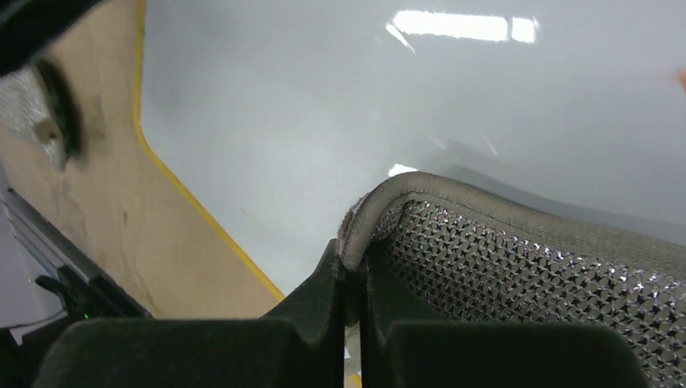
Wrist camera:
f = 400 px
How far into the scene is the surface at (330, 200), counting from the camera? Answer: The camera is separated from the surface at (330, 200) by 0.161 m.
I'd like the distance from the camera to the surface at (340, 192). Answer: The estimated depth of the surface at (340, 192) from the camera is 0.156 m.
From the camera, how far is the surface at (194, 57)? Answer: From where the picture was taken, the surface at (194, 57) is about 0.192 m away.
Which is the far one, the surface at (520, 280) or the surface at (268, 17)? Answer: Comparing the surface at (520, 280) with the surface at (268, 17), the object at greater depth is the surface at (268, 17).
With the surface at (572, 155) as zero, what's the depth of the surface at (135, 180)? Answer: Depth-wise, the surface at (135, 180) exceeds the surface at (572, 155) by 0.181 m.
Please determine how far apart the surface at (268, 17) and the surface at (340, 192) are. Answer: From the surface at (268, 17) to the surface at (340, 192) it is 0.072 m.
